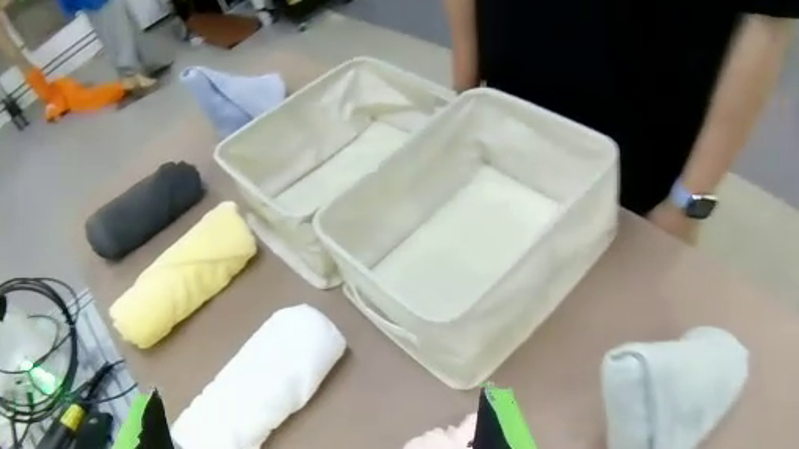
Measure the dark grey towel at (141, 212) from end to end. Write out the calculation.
Actual size ≈ 21.3 cm
Edge pixels: (91, 247), (198, 173)
Apparent size = √((198 - 91)² + (247 - 173)²) = 130 px
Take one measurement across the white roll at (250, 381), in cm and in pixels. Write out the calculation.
Actual size ≈ 8.7 cm
Edge pixels: (229, 361), (287, 417)
Apparent size = √((287 - 229)² + (417 - 361)²) = 81 px
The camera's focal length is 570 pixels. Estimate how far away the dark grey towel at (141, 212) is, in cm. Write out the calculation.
Depth = focal length · actual size / apparent size = 570 · 21.3 / 130 = 93.4 cm
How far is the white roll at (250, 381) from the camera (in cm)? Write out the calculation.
Depth = focal length · actual size / apparent size = 570 · 8.7 / 81 = 61.2 cm
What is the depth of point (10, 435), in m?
0.91
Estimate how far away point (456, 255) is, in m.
0.69
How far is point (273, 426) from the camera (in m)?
0.59
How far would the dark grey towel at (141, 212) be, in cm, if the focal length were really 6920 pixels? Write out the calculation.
Depth = focal length · actual size / apparent size = 6920 · 21.3 / 130 = 1133.8 cm
